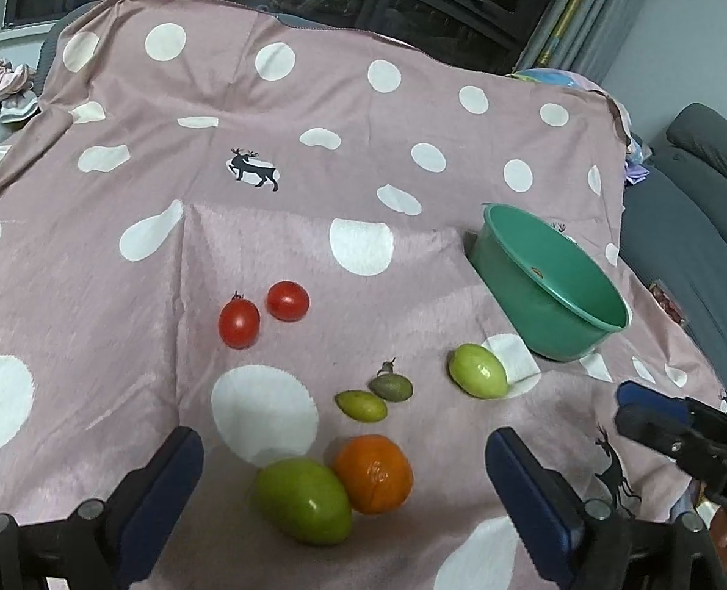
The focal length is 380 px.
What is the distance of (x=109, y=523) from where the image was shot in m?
0.05

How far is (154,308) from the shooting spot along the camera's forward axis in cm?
20.0

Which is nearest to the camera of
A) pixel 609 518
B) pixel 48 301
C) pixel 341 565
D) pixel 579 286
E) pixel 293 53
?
pixel 609 518

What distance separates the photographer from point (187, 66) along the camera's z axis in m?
0.47

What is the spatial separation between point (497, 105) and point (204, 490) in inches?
32.22

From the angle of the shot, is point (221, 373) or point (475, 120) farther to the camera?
point (475, 120)

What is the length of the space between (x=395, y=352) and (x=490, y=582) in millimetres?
179

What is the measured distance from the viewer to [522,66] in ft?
3.90

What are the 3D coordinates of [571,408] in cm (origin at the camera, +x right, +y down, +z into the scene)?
(16.8, 8.7, 25.7)

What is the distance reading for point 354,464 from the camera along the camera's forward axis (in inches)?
6.60

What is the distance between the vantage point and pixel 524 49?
1.18m

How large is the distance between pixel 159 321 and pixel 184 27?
543 millimetres

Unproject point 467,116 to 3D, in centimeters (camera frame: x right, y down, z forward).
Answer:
(21.1, -36.2, 67.5)

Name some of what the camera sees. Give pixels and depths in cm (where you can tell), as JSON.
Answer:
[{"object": "grey sofa", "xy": [726, 223]}, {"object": "light green fruit", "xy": [477, 370], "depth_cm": 26.5}, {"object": "large green fruit", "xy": [303, 500], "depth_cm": 14.4}, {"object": "cloth", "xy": [163, 271], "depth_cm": 22.4}, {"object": "green bowl", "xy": [555, 290]}, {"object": "orange", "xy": [373, 473], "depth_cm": 16.6}]

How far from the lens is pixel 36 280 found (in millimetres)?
199

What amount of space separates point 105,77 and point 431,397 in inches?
25.12

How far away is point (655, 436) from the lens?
136 mm

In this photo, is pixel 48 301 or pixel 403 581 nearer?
pixel 403 581
